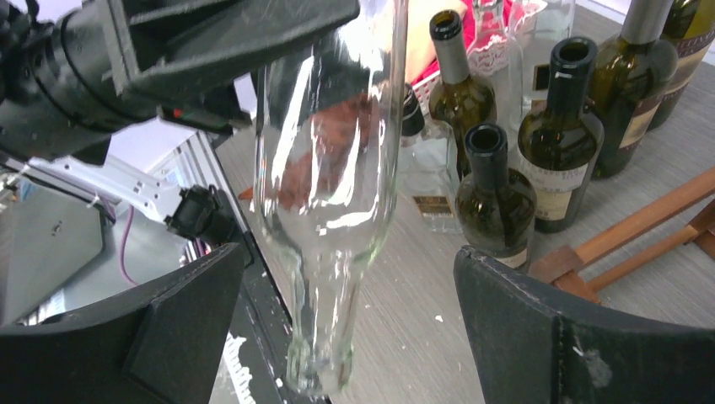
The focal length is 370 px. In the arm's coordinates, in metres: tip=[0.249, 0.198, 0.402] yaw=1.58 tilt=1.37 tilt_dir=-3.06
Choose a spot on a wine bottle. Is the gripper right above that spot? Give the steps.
Wine bottle: at (561, 130)
Going straight down, the gripper lands at: (345, 250)
Gap right in the image ≈ 0.140 m
Gap up in the image ≈ 0.157 m
Image right, in the arm's axes = (cos(yaw), sin(yaw)) = (cos(1.58), sin(1.58)) = (-0.009, 1.000)
Image up, in the arm's axes = (-sin(yaw), cos(yaw)) = (-1.000, -0.009)
Move = gap right × image right + gap up × image up = 0.140 × (-0.009, 1.000) + 0.157 × (-1.000, -0.009) = (-0.158, 0.139) m
Target = tip + move = (0.249, 0.198) + (-0.158, 0.139) = (0.091, 0.337) m
Distance to move = √((-0.158)² + 0.139²) = 0.210 m
Lined up (within 0.02 m)? 0.210 ≥ 0.02, so no
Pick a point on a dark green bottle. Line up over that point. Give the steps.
Dark green bottle: at (463, 105)
Going straight down, the gripper lands at: (345, 250)
Gap right in the image ≈ 0.063 m
Gap up in the image ≈ 0.227 m
Image right, in the arm's axes = (cos(yaw), sin(yaw)) = (cos(1.58), sin(1.58)) = (-0.009, 1.000)
Image up, in the arm's axes = (-sin(yaw), cos(yaw)) = (-1.000, -0.009)
Move = gap right × image right + gap up × image up = 0.063 × (-0.009, 1.000) + 0.227 × (-1.000, -0.009) = (-0.228, 0.061) m
Target = tip + move = (0.249, 0.198) + (-0.228, 0.061) = (0.021, 0.259) m
Distance to move = √((-0.228)² + 0.061²) = 0.236 m
Lined up before moving (within 0.02 m)? 0.236 ≥ 0.02, so no
